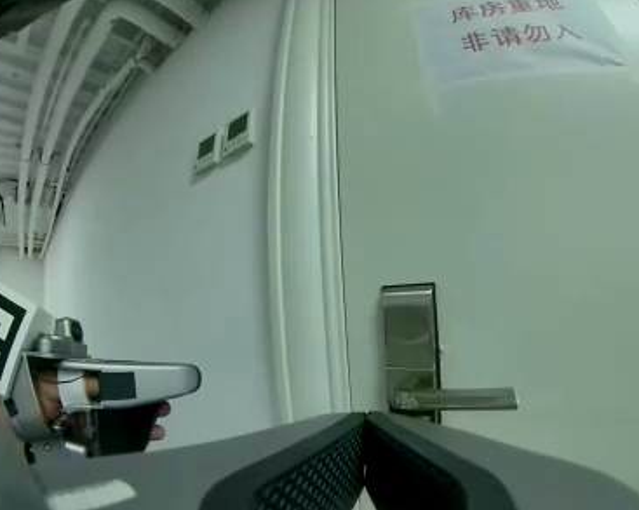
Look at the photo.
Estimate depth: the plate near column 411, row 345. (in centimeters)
about 28.6 centimeters
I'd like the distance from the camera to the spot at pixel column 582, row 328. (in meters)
about 0.181 meters
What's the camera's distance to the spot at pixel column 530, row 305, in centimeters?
about 21.9 centimeters
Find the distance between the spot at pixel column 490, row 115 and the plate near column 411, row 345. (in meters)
about 0.303 meters
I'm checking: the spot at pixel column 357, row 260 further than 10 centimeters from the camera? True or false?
true
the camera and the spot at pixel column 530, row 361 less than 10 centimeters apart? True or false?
false
